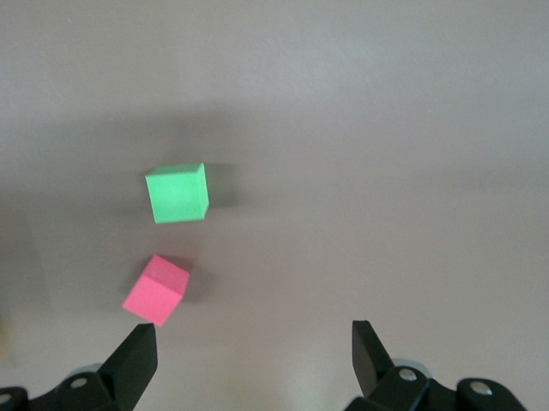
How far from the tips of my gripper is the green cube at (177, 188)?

~27.5 centimeters.

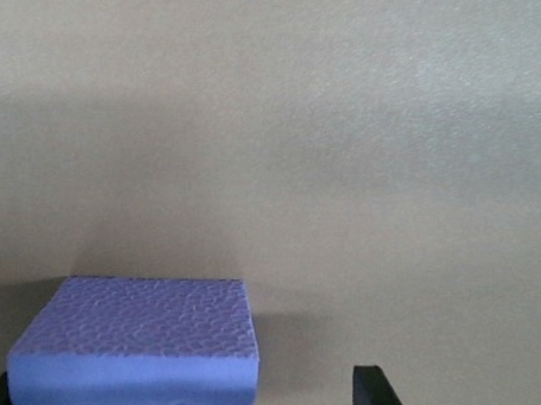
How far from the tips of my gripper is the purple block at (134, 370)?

~4.2 centimeters.

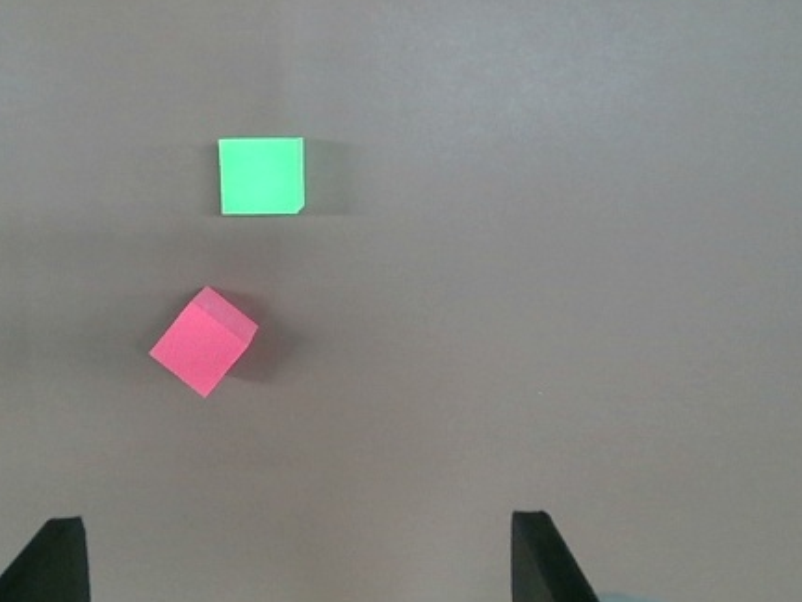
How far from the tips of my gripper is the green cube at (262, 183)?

~43.0 centimeters.

